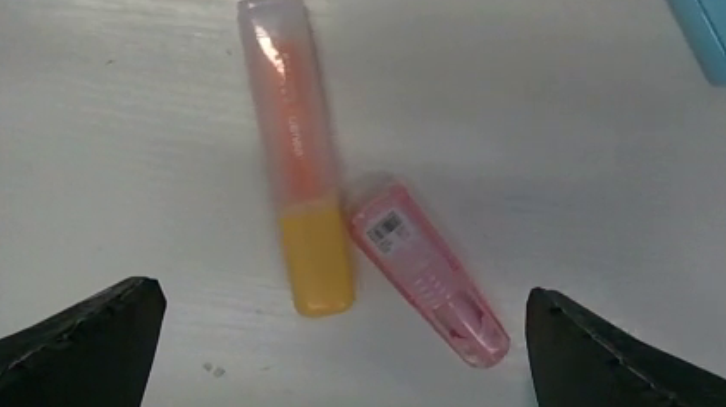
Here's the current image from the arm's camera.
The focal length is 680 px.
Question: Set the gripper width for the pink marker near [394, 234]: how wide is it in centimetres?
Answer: To grasp the pink marker near [394, 234], the gripper must open about 2.5 centimeters.

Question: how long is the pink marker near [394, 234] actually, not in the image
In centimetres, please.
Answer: Measured along its longest side, the pink marker near [394, 234] is about 8.7 centimeters.

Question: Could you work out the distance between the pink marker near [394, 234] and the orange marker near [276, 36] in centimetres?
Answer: The straight-line distance between the pink marker near [394, 234] and the orange marker near [276, 36] is 8.2 centimeters.

